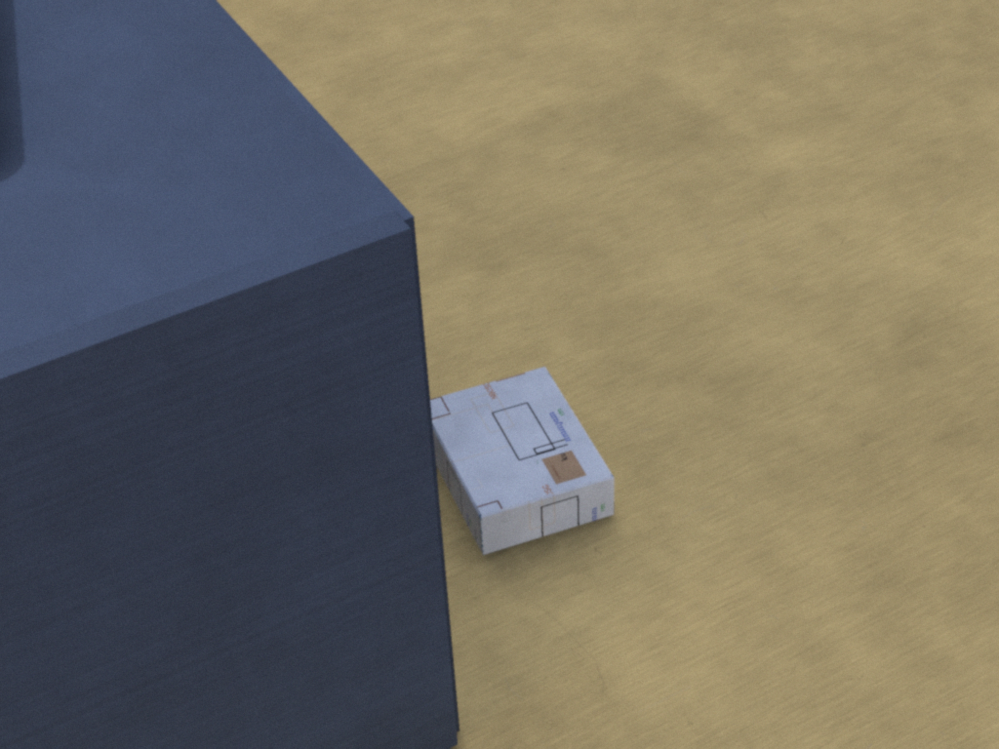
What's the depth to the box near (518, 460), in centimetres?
From the look of it, the box near (518, 460) is 73.8 cm from the camera.
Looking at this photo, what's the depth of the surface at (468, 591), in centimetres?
The camera sees the surface at (468, 591) at a depth of 71.7 cm.
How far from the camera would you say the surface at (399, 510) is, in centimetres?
Along the camera's viewing axis, the surface at (399, 510) is 57.7 cm out.
